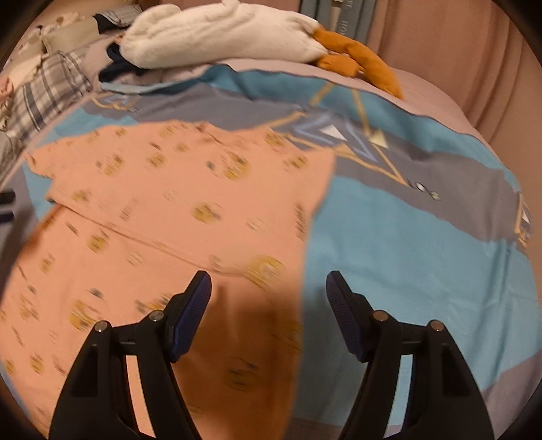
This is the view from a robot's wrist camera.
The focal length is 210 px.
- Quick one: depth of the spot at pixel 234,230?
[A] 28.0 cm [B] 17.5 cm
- B
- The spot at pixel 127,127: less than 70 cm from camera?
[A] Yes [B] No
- A
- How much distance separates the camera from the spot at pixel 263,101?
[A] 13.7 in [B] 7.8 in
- A
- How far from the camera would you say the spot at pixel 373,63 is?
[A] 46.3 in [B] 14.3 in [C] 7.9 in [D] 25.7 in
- B
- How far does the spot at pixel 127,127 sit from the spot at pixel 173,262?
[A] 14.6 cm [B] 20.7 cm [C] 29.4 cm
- C
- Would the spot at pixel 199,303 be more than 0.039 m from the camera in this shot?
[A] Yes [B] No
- A
